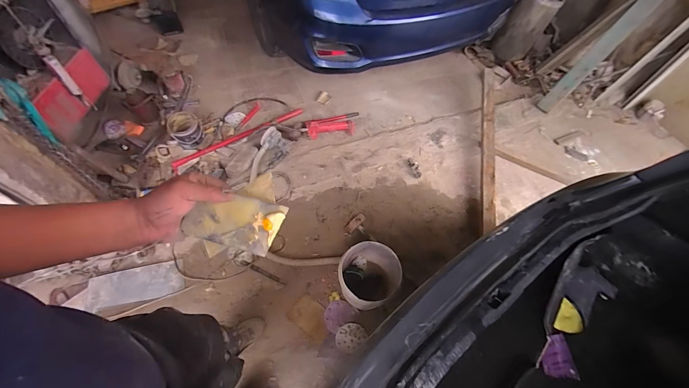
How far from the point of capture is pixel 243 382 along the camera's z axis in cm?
121.2

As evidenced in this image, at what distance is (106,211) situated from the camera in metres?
0.37

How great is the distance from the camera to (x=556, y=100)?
2124 millimetres

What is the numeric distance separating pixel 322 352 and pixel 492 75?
219.0cm

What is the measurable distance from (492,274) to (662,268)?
64.3cm

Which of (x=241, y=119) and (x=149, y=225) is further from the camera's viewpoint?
(x=241, y=119)

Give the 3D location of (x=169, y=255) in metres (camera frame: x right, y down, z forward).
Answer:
(-0.865, 0.304, 1.474)

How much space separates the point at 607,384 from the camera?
0.80 m

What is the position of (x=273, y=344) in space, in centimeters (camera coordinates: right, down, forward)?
(-31.2, 65.8, 130.0)

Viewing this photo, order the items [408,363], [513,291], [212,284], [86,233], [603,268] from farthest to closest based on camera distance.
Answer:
[212,284] → [603,268] → [513,291] → [408,363] → [86,233]

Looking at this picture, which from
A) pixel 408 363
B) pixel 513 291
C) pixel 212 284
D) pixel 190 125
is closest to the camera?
pixel 408 363

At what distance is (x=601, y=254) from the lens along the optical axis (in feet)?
3.38

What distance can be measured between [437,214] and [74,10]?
7.805 feet

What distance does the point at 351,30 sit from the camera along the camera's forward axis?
154.0 cm

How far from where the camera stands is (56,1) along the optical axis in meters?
1.57

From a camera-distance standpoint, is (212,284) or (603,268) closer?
(603,268)

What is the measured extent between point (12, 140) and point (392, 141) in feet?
5.67

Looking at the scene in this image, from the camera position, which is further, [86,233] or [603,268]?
[603,268]

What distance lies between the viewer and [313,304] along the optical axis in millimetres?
1401

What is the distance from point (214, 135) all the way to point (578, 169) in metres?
2.36

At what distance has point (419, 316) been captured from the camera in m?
0.79

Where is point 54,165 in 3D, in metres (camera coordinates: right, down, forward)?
(-1.186, -0.118, 1.216)

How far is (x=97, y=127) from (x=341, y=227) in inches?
63.92
